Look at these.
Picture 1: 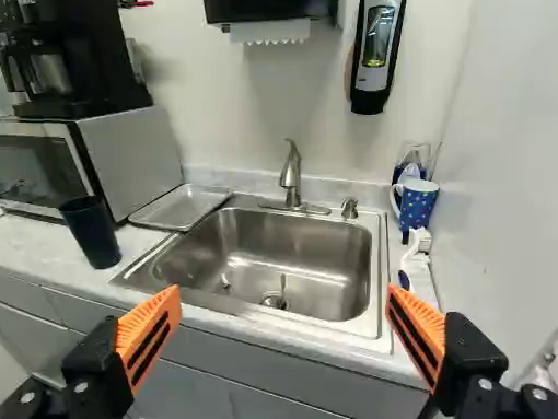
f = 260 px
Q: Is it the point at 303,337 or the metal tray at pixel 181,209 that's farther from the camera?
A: The metal tray at pixel 181,209.
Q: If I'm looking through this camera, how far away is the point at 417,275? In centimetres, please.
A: 57.6 centimeters.
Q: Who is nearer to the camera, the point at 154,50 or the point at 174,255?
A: The point at 174,255.
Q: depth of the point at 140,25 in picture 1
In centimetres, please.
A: 88.7 centimeters.
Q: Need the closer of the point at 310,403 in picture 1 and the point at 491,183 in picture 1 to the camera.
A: The point at 491,183 in picture 1.
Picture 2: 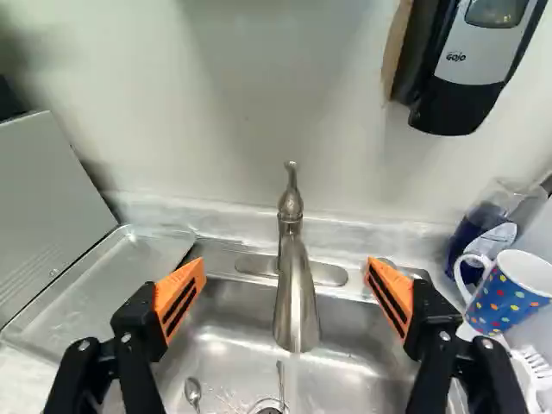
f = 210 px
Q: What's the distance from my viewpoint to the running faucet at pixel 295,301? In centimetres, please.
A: 20.5 centimeters.
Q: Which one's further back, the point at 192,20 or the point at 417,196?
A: The point at 417,196.
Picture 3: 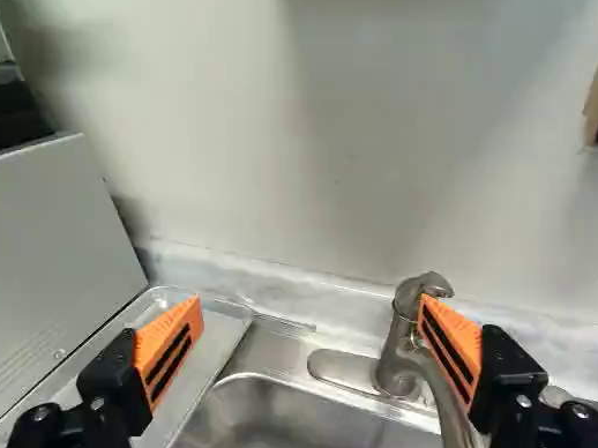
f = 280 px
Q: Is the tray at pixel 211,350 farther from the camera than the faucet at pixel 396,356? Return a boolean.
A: True
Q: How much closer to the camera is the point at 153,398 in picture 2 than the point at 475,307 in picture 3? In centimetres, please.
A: 31.0 centimeters.
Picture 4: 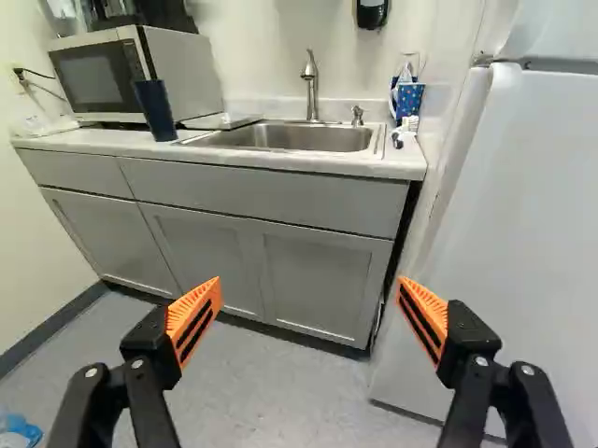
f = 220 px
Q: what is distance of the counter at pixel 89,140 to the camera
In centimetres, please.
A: 75.2 centimeters.
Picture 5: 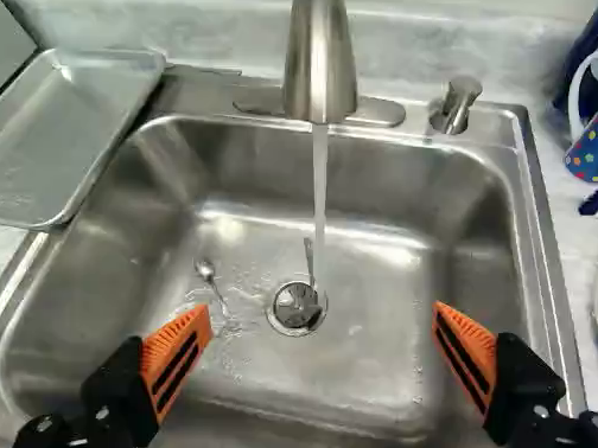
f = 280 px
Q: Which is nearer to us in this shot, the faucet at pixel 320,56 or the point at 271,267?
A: The faucet at pixel 320,56.
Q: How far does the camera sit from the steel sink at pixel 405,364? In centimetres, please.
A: 42.2 centimeters.
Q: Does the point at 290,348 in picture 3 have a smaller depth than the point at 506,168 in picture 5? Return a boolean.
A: False
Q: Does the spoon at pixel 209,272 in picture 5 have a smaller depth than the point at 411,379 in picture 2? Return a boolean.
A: False
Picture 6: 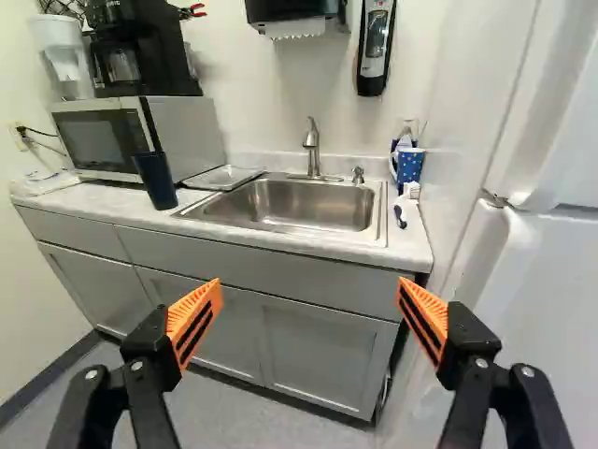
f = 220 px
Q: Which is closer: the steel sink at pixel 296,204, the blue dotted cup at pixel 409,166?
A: The blue dotted cup.
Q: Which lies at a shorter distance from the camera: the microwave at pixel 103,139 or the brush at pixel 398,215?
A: The brush.
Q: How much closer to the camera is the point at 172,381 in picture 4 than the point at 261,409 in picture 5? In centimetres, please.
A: 30.2 centimeters.
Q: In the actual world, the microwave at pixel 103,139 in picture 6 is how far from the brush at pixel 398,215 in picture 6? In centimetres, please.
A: 105.0 centimeters.
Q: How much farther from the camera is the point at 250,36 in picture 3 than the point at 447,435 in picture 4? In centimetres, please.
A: 25.3 centimeters.
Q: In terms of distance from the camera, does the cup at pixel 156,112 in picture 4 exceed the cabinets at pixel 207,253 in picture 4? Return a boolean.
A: False
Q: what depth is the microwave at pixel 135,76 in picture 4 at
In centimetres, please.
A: 71.8 centimeters.
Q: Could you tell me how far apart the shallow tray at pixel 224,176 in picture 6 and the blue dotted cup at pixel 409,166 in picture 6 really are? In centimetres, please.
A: 76.0 centimeters.
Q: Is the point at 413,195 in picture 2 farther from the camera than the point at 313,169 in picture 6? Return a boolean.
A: False
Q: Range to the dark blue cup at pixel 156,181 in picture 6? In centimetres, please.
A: 63.4 centimeters.
